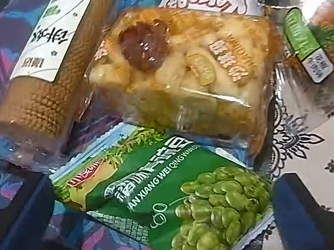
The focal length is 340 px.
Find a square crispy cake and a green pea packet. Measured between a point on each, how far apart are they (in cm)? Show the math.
Square crispy cake: pixel (182, 75), depth ≈ 12.8 cm
Green pea packet: pixel (171, 207), depth ≈ 11.1 cm
Difference in the image plane ≈ 4.6 cm
Depth difference = 12.8 - 11.1 = 1.7 cm
Distance = √(difference in the image plane² + depth difference²) = √(4.6² + 1.7²) = 4.9 cm
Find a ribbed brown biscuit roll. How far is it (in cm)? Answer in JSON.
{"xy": [56, 59], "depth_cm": 14.7}
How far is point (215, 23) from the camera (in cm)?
13.8
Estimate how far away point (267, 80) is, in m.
0.129
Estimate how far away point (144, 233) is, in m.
0.110
